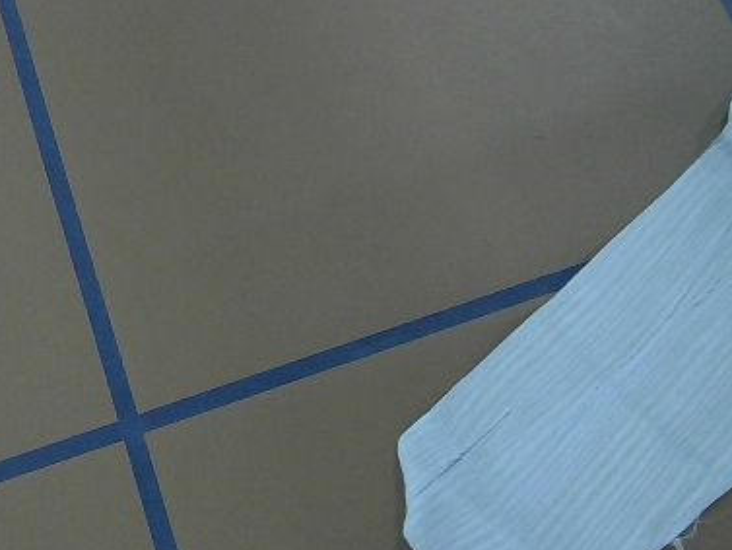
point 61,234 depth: 47.0 centimetres
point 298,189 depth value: 48.9 centimetres
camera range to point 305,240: 48.0 centimetres
